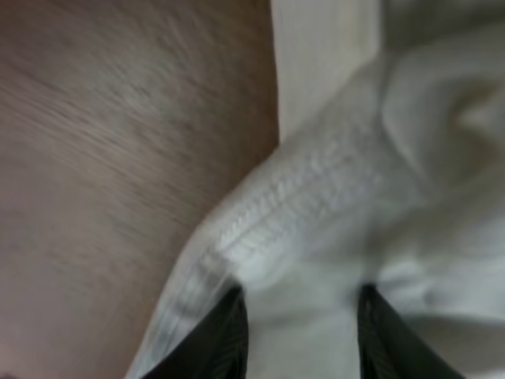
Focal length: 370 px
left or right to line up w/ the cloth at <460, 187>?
Right
